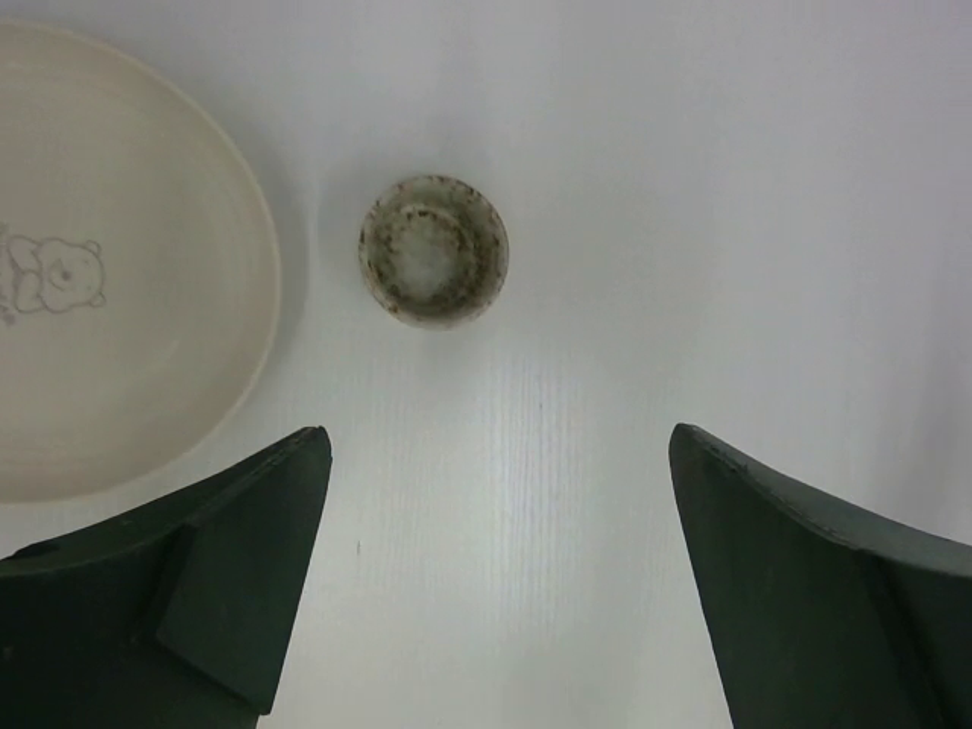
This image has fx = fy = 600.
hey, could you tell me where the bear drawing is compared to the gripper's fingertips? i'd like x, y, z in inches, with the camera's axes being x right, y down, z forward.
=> (-7.8, -2.4, 4.5)
